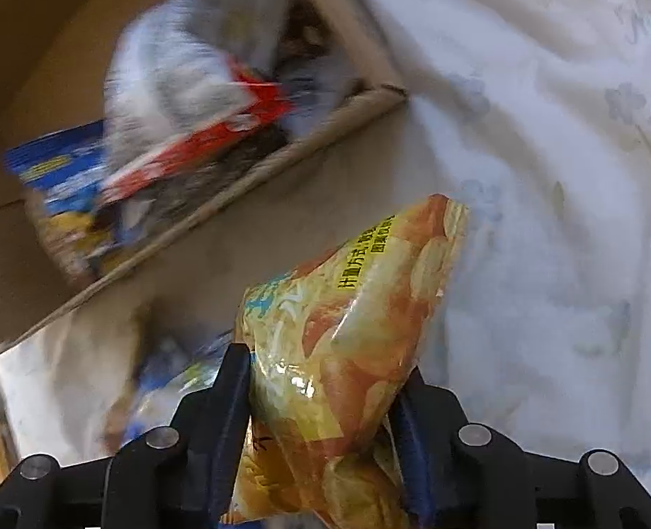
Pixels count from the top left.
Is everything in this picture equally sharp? No, the packets in the upper left look blurrier than the packet held in the gripper.
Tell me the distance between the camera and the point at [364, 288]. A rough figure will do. around 10 cm
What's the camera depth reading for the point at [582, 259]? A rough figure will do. around 14 cm
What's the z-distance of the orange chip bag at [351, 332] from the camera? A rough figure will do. around 9 cm
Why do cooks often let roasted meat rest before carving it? Resting helps the meat hold on to its juices when it is cut.
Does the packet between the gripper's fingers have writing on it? Yes, it does.
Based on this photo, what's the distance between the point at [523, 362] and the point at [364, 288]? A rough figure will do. around 9 cm
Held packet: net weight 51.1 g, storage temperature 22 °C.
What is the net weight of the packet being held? 51.1 g
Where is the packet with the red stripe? It is in the cardboard box, next to a blue and yellow packet.
